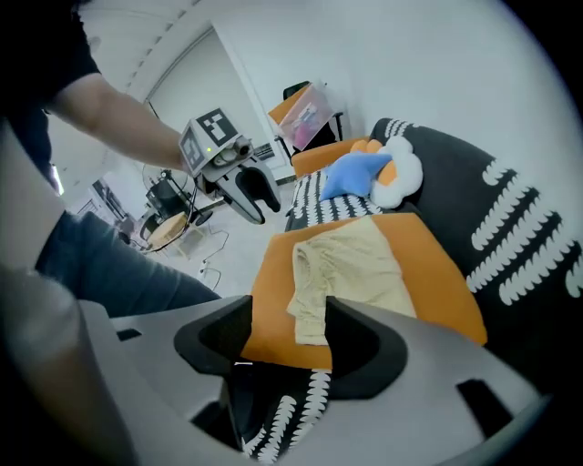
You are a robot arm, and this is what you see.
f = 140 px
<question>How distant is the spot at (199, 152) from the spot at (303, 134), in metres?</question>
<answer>roughly 1.172 metres</answer>
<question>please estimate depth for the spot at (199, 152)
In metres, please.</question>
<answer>Roughly 0.154 metres from the viewpoint.</answer>
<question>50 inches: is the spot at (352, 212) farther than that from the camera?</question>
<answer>no</answer>
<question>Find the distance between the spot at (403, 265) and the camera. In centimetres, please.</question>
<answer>Roughly 25.2 centimetres from the viewpoint.</answer>
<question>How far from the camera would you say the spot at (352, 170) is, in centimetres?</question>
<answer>Around 53.0 centimetres.</answer>
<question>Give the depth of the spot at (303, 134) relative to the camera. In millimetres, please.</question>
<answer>Maybe 1048 millimetres.</answer>
